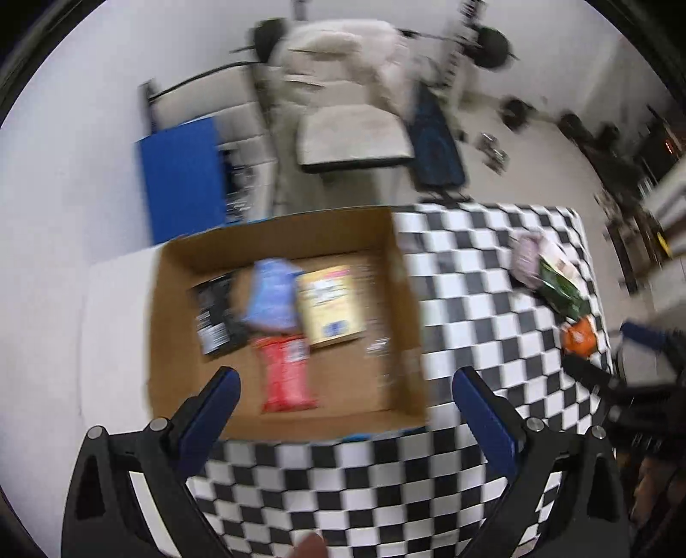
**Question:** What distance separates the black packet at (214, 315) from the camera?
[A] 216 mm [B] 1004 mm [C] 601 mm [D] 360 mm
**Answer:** [D]

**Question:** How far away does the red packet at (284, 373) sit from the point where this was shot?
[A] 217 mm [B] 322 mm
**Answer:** [B]

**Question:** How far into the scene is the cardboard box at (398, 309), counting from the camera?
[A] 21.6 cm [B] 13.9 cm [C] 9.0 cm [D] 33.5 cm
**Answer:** [D]

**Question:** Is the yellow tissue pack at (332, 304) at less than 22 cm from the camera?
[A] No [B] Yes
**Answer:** [A]

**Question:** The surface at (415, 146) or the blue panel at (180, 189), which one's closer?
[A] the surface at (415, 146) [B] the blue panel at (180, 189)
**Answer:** [B]

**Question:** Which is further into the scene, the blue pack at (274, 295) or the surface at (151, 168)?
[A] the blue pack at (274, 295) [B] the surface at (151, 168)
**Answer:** [B]

